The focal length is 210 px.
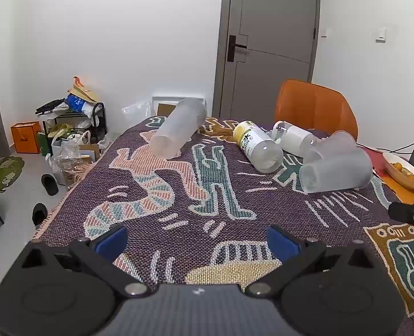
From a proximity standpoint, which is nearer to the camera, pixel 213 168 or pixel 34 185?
pixel 213 168

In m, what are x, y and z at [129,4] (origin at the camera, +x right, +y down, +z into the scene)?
(-0.606, -1.333, 1.246)

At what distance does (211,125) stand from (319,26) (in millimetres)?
1636

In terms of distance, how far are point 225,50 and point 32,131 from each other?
6.419 ft

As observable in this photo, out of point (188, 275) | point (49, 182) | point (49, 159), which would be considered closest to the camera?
point (188, 275)

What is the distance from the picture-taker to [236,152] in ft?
1.436

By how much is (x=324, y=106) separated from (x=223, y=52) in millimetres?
989

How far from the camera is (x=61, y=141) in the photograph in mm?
1391

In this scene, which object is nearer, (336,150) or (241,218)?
(241,218)

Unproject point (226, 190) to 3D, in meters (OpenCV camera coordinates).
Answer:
(0.030, 0.035, 0.324)

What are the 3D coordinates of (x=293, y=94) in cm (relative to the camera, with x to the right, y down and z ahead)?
(36.8, -31.2, 81.0)

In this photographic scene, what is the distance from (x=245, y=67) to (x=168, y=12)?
765 millimetres

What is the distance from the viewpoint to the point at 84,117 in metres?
1.577

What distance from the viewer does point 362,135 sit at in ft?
3.330

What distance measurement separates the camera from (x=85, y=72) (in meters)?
1.499

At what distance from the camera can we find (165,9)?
130.5cm

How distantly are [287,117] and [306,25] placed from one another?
1.248 meters

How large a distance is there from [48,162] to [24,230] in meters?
0.502

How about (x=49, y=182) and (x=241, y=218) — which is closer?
(x=241, y=218)

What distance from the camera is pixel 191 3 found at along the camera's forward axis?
1286mm

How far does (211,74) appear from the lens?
160.5 cm

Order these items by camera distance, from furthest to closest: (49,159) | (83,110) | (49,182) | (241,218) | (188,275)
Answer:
(83,110)
(49,182)
(49,159)
(241,218)
(188,275)

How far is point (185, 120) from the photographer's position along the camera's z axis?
441mm
